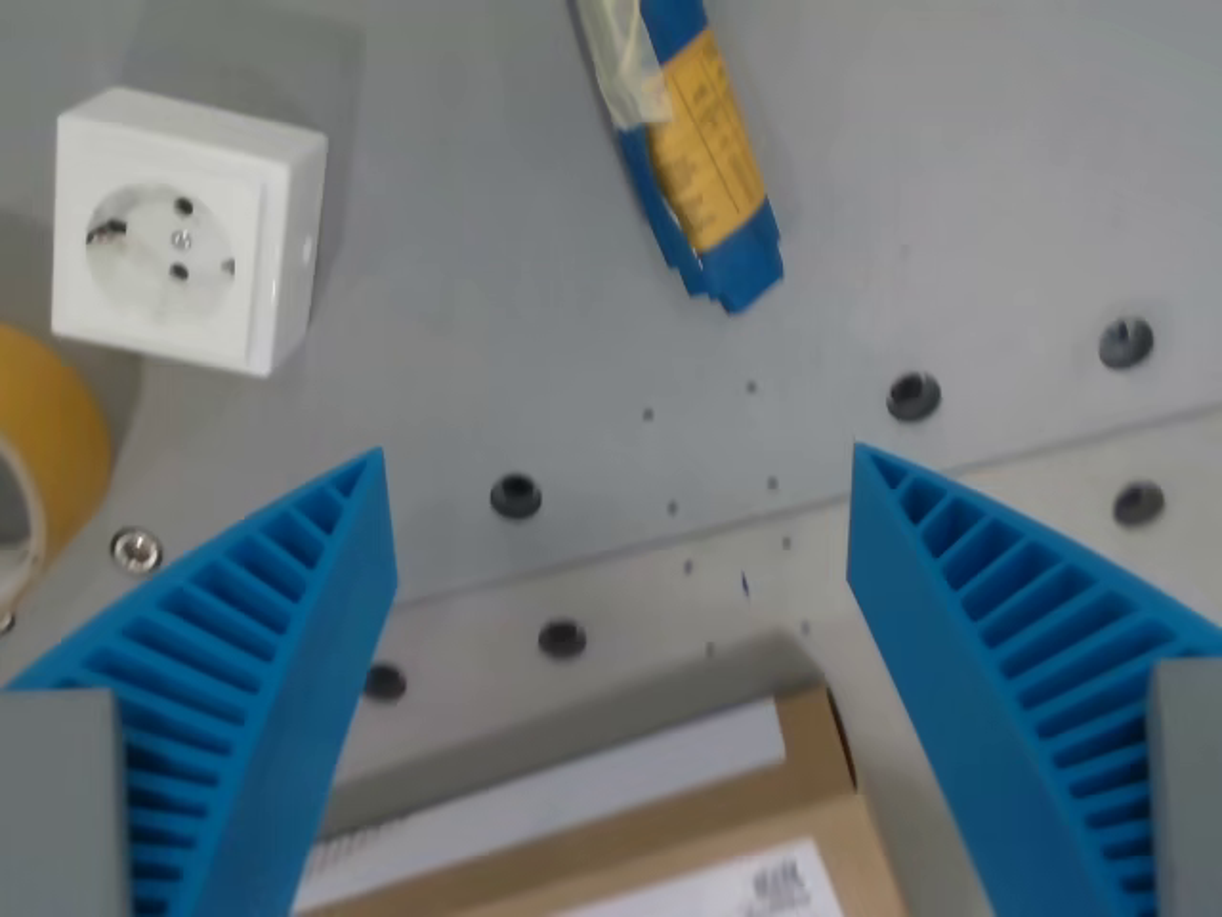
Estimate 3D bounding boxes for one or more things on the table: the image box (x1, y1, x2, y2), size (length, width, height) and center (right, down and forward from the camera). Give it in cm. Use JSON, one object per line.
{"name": "white power socket", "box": [52, 88, 327, 376], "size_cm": [6.4, 6.3, 4.9], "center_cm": [-12.0, -6.8, 34.2]}

